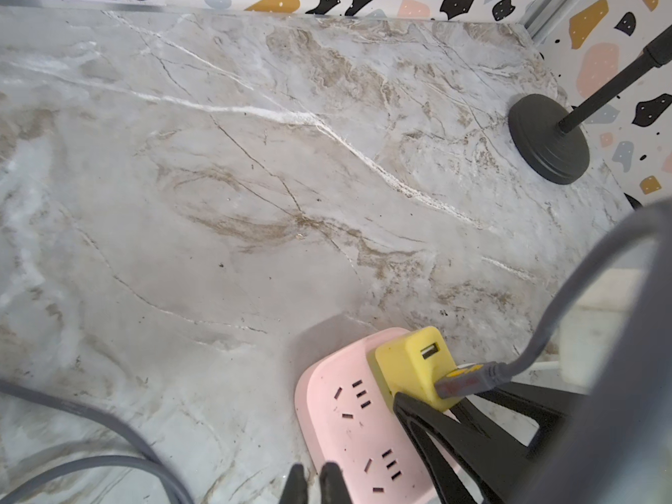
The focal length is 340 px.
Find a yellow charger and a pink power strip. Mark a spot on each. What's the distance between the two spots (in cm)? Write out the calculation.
Yellow charger: at (411, 361), depth ≈ 18.8 cm
Pink power strip: at (354, 433), depth ≈ 20.3 cm
Difference in the image plane ≈ 5.2 cm
Depth difference = 20.3 − 18.8 = 1.5 cm
Total distance = √(difference in the image plane² + depth difference²) = √(5.2² + 1.5²) = 5.4 cm
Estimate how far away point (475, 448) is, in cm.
14.7
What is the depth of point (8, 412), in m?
0.18
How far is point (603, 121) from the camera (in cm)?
49.2
